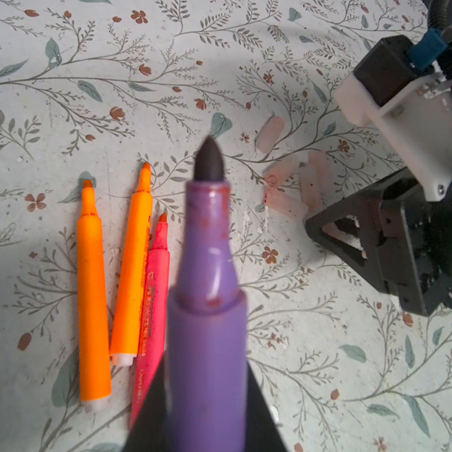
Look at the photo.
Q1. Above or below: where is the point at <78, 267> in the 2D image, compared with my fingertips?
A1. Above

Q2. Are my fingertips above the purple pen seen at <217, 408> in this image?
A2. Yes

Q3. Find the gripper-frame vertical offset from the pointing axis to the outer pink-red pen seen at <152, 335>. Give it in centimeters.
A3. 6.4 centimetres down

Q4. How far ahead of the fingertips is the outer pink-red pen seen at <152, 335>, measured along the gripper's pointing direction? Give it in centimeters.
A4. 6.1 centimetres

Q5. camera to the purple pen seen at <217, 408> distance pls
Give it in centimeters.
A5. 5.1 centimetres

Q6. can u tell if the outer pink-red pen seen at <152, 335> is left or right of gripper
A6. Left

